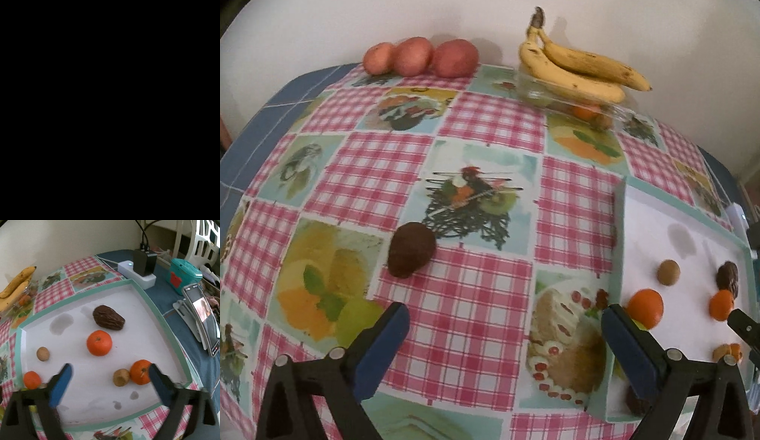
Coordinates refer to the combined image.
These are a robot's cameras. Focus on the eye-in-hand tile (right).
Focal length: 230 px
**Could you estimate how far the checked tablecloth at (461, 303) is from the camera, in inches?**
Estimated at 6.5 inches.

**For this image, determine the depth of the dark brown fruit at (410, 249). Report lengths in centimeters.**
It's 15.7 centimeters away.

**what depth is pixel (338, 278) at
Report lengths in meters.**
The depth is 0.161 meters.

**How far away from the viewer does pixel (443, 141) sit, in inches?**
Somewhere near 9.6 inches.

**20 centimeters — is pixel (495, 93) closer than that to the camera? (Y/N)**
N.

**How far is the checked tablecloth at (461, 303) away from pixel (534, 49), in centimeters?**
Around 30.4 centimeters, point to point.

